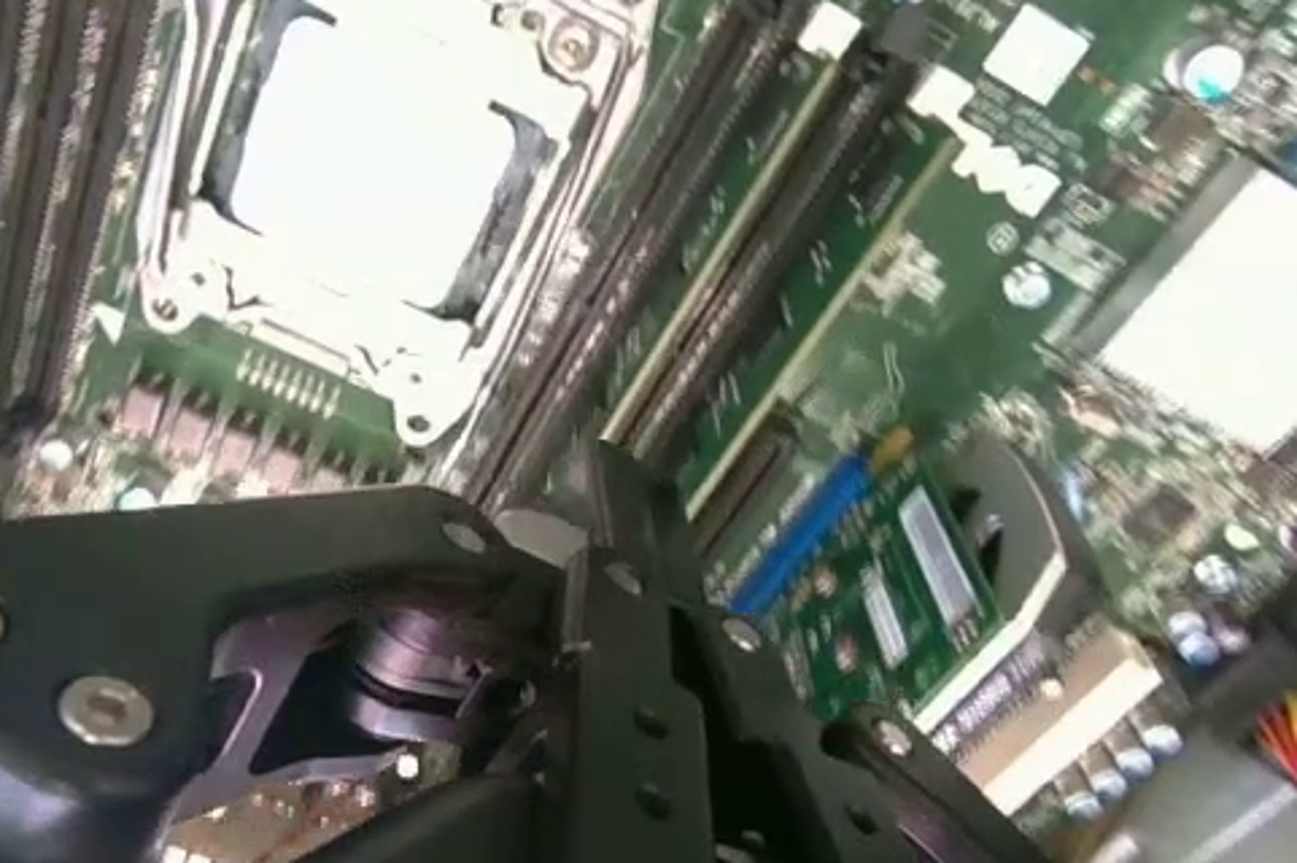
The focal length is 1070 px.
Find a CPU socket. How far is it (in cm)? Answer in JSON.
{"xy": [400, 111], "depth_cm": 18.5}
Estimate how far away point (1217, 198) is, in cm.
18.9
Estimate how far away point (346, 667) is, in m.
0.114
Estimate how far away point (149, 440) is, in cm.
23.4
